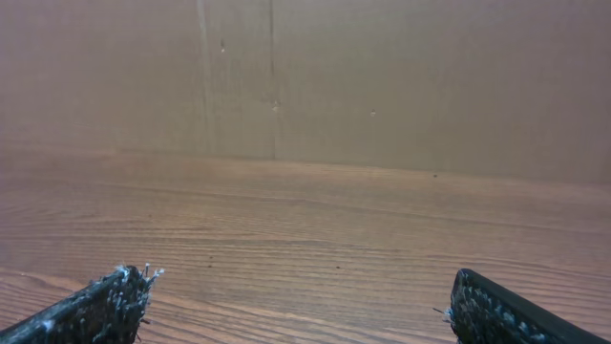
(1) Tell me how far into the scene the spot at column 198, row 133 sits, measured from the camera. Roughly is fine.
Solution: 26 inches
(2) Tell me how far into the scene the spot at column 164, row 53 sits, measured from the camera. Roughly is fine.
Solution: 24 inches
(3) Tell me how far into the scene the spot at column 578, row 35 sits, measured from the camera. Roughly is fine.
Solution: 19 inches
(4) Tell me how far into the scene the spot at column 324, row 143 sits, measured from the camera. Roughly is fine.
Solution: 25 inches
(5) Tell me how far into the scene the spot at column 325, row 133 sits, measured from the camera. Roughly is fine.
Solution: 24 inches
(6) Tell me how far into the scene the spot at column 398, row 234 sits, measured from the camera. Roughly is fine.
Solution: 17 inches
